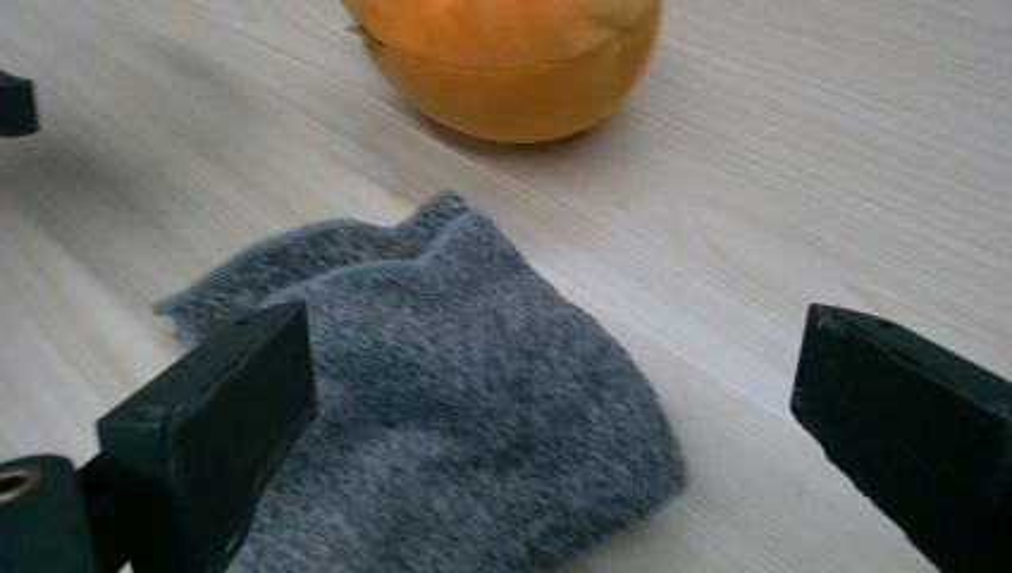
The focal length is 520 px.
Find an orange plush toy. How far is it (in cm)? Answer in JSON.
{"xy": [519, 70], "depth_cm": 19.5}
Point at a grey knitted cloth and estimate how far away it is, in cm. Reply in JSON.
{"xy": [485, 450], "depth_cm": 16.2}
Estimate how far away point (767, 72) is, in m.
0.28
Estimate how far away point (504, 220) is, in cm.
23.4
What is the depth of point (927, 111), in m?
0.27
